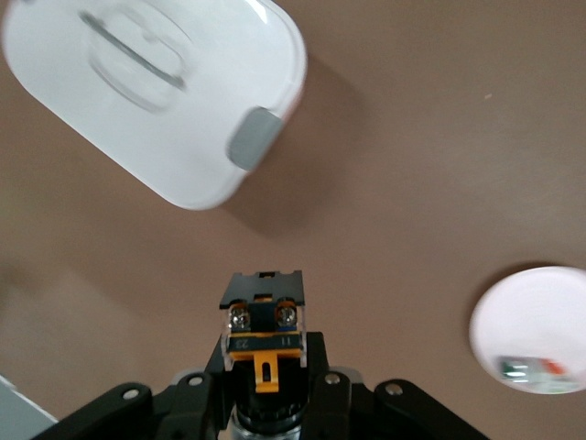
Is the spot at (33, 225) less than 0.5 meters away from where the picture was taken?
No
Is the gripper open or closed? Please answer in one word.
Closed
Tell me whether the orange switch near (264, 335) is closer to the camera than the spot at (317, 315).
Yes
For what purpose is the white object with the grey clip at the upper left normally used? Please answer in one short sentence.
It is normally used to store and carry items.
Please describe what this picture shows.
A black gripper holds a small black and orange component above a brown surface, with a white lidded container at the upper left and a round white dish holding a small clear and red item at the right.
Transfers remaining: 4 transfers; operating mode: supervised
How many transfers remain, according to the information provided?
4 transfers
